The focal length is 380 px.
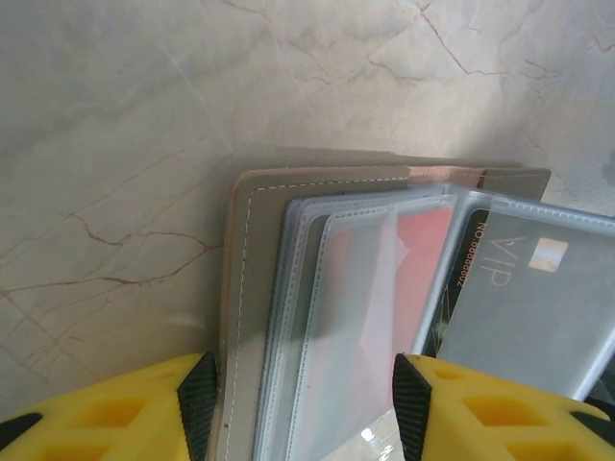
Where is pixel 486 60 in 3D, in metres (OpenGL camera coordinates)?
(0.061, 0.056, -0.123)

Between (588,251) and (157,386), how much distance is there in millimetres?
128

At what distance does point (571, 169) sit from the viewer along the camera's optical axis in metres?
0.20

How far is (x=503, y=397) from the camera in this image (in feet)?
0.22

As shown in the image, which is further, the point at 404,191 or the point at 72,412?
the point at 404,191

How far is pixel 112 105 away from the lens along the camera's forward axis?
6.4 centimetres

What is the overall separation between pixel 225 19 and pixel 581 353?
0.14 metres

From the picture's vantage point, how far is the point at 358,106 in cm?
9.7

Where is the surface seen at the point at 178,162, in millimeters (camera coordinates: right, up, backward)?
(-25, 14, -75)

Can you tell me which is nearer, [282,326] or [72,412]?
[72,412]

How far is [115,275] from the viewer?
7.6cm

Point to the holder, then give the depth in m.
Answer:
(240, 288), 0.087 m

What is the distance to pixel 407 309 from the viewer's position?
0.429 ft

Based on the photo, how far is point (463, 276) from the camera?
135 millimetres

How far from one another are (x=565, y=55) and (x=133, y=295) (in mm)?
182

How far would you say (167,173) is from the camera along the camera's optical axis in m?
0.07

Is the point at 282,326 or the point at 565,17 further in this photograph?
the point at 565,17

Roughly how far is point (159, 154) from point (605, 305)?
0.14 meters
